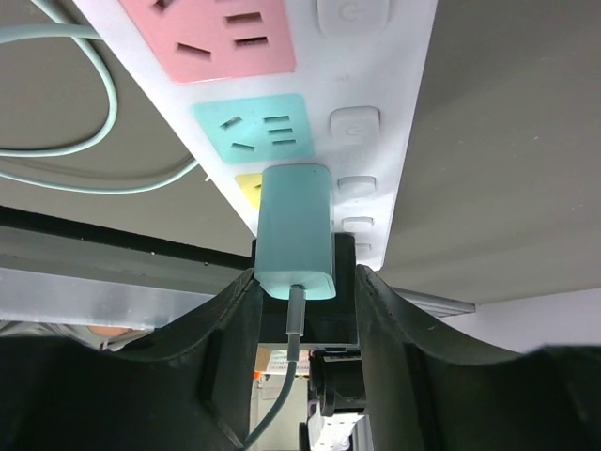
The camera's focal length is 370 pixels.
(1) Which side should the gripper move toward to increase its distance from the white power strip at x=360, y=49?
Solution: left
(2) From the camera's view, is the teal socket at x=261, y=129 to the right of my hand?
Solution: no
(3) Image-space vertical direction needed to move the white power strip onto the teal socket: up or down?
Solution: down
